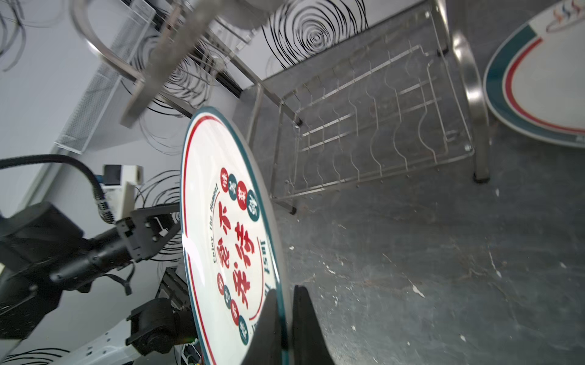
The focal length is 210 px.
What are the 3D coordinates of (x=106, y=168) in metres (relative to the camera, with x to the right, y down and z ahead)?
(-0.279, -0.019, 0.317)

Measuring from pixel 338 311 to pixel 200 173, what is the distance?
28.8cm

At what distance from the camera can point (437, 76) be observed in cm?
34.4

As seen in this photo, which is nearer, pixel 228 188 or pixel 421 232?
pixel 228 188

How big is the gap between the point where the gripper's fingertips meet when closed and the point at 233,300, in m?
0.09

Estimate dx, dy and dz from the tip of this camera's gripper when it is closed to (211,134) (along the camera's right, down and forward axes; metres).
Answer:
(-0.053, -0.083, 0.055)

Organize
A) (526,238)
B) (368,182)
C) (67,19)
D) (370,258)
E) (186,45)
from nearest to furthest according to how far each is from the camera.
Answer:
(186,45)
(526,238)
(370,258)
(368,182)
(67,19)

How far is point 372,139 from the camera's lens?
1.255ft

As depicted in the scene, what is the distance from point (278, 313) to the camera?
0.08 m

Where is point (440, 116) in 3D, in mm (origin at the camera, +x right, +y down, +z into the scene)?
(243, -96, 320)

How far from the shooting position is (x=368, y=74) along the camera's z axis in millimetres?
441

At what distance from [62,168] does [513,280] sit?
92.6cm

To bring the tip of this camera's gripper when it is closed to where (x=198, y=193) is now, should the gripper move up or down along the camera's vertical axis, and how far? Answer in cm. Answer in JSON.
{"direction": "up", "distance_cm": 3.9}

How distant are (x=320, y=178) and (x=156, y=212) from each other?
300 millimetres

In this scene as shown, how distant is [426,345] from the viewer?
242 mm

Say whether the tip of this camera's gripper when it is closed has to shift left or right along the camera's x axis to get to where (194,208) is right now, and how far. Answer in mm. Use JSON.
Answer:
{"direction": "left", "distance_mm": 92}

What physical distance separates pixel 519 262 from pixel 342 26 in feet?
1.96

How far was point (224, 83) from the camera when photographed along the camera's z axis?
2.860ft

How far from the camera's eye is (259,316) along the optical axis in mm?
73

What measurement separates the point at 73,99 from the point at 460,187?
90.1 cm

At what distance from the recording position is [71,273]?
29.0 cm

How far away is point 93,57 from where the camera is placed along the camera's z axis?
593 millimetres

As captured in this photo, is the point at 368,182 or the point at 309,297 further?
the point at 368,182

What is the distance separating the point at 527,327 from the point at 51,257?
22.14 inches

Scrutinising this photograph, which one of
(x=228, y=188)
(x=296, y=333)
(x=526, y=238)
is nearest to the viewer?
(x=296, y=333)

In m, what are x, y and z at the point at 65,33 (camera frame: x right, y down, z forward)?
(-0.601, -0.380, 0.555)

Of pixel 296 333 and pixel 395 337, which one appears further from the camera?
pixel 395 337
